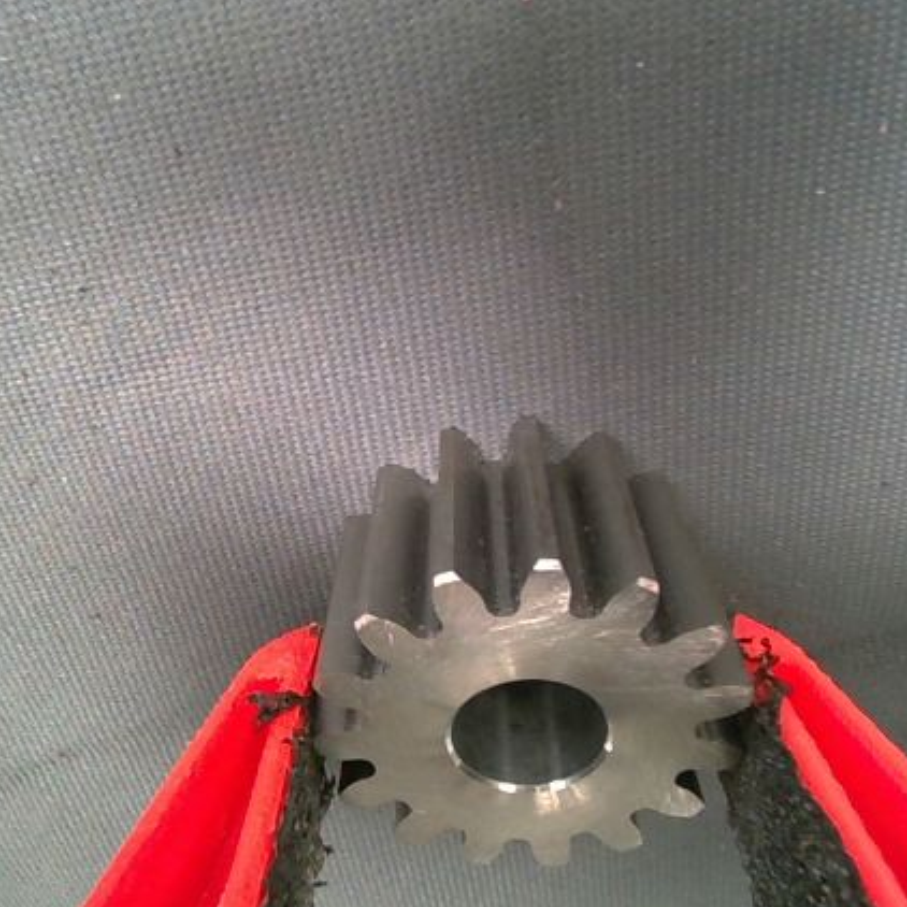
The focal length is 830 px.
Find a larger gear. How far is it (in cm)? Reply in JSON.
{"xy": [527, 695], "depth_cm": 8.6}
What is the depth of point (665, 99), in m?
0.076
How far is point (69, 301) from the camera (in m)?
0.085
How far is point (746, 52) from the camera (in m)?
0.074
